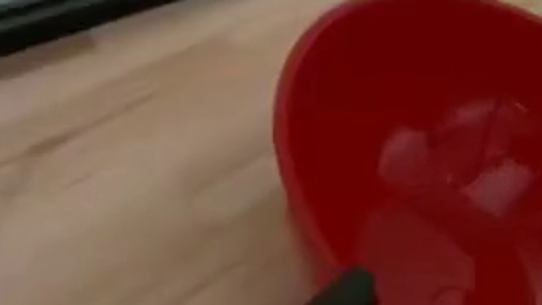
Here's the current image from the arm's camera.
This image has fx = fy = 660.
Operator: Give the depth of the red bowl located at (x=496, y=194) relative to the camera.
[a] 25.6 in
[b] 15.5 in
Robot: b
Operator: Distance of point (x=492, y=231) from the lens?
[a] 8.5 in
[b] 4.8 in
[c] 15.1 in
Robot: c
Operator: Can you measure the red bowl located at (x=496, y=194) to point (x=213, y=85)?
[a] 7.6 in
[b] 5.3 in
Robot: a
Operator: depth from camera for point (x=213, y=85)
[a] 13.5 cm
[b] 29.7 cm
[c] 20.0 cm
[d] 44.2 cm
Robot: d
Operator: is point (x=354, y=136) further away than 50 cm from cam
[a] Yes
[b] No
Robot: b
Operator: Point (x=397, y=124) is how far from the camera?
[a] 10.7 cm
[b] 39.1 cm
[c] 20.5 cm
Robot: b
